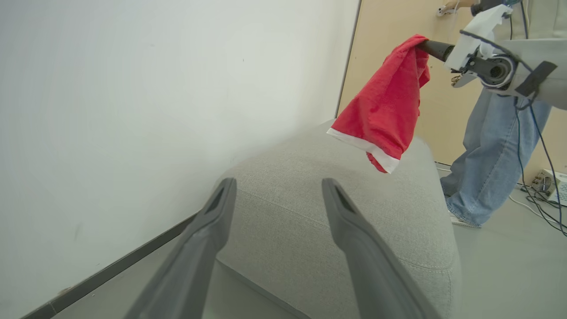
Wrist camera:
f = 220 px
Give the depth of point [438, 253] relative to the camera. 37.0 centimetres
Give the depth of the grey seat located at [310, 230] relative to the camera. 42.3 centimetres
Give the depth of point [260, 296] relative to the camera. 61.6 centimetres
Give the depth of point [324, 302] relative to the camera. 42.6 centimetres
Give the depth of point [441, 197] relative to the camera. 55.3 centimetres
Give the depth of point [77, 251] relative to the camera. 51.6 centimetres
